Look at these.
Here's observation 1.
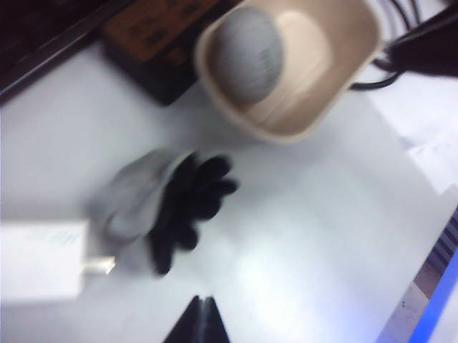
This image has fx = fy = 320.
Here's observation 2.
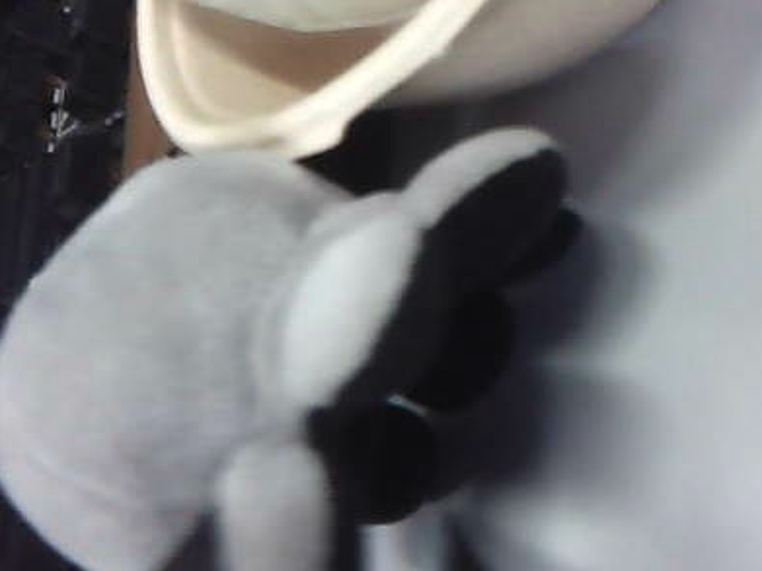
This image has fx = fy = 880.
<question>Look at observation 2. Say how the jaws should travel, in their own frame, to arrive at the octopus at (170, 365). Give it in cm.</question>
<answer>Left by 1.9 centimetres, up by 1.0 centimetres and forward by 1.3 centimetres</answer>
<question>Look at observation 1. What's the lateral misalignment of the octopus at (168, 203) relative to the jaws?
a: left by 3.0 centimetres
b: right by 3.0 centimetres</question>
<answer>a</answer>
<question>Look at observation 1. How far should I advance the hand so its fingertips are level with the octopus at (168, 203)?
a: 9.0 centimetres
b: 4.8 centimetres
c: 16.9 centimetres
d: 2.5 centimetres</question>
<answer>a</answer>
